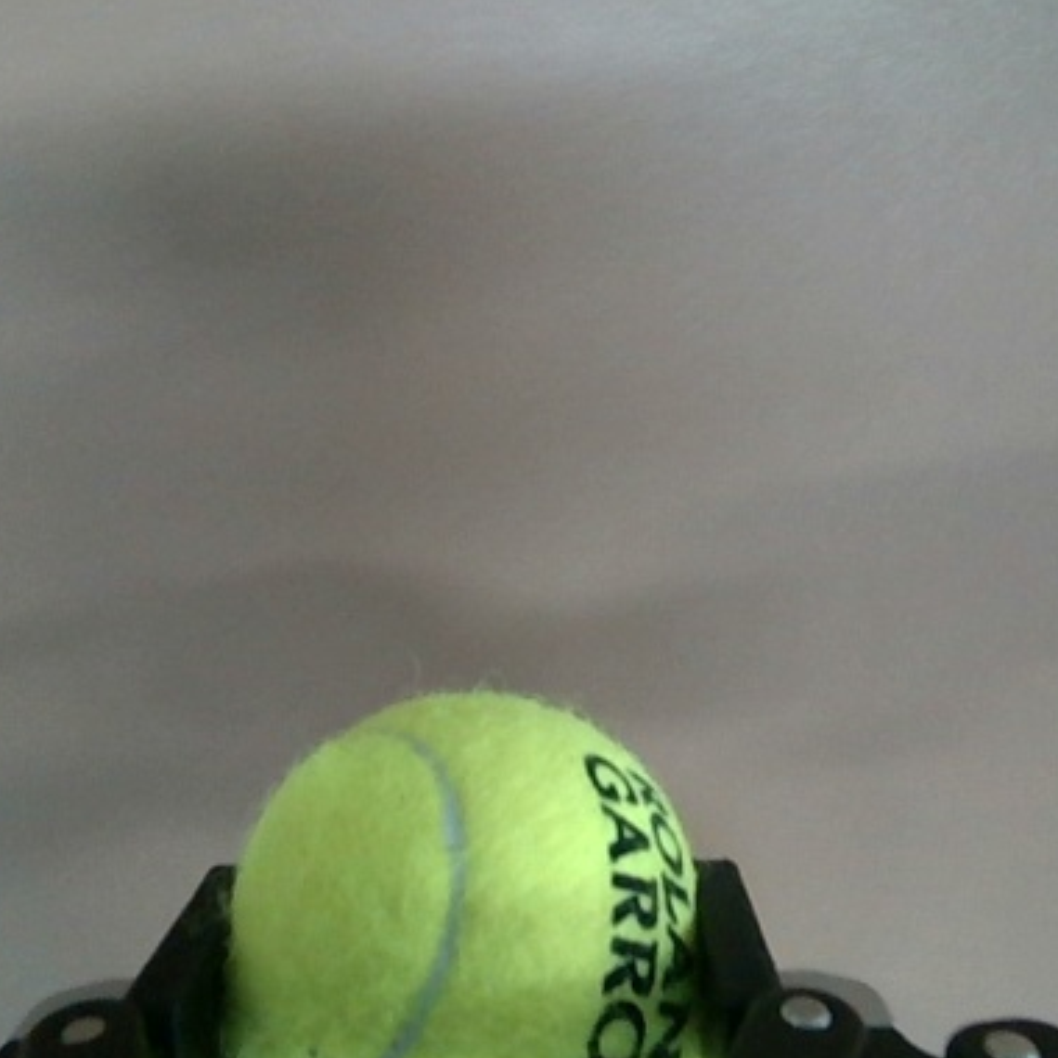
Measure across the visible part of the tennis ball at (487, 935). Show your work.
Real span: about 5.5 cm
Endpoints: (232, 935), (691, 935)
Apparent span = 691 - 232 = 459 px
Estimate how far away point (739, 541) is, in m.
0.223
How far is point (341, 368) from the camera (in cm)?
21.0
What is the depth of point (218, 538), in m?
0.221
